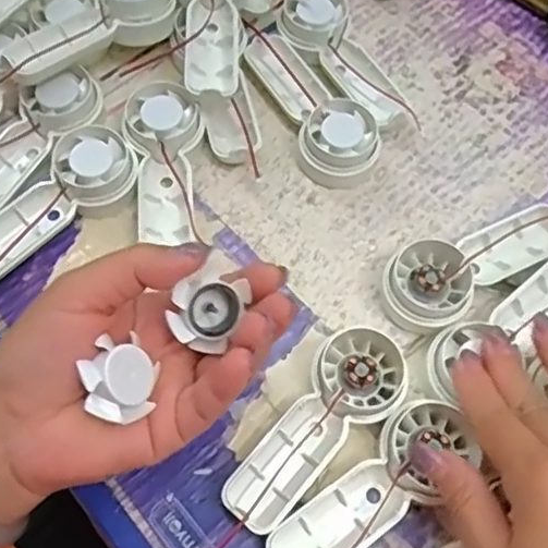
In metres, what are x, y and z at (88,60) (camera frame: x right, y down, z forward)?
(-0.110, -0.127, 0.387)

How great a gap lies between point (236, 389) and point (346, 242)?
0.152m

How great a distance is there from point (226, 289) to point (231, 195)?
0.400ft

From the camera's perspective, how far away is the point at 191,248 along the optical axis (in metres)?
0.270

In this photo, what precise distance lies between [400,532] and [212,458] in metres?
0.096

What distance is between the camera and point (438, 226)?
38.2 cm

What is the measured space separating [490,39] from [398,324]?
0.720ft

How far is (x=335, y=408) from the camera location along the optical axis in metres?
0.322

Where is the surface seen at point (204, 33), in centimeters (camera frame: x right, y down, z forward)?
(-4.2, -14.3, 38.7)

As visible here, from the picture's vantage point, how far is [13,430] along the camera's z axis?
0.835 feet

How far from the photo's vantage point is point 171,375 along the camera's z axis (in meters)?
0.278

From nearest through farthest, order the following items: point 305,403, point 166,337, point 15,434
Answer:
1. point 15,434
2. point 166,337
3. point 305,403

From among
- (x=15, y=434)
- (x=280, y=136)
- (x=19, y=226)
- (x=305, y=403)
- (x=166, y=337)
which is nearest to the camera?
(x=15, y=434)

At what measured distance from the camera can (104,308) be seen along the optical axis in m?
0.265

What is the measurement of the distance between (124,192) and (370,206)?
14.2 cm

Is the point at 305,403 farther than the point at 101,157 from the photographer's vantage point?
No

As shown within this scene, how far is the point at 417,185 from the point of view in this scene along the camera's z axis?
393mm

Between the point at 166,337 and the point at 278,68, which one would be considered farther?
the point at 278,68

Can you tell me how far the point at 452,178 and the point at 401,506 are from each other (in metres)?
0.195

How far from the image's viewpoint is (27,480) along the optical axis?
25.8cm

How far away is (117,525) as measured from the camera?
31.0cm

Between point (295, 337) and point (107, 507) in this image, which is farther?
point (295, 337)

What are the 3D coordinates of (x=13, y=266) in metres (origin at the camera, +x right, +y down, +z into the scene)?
(-0.138, -0.004, 0.348)
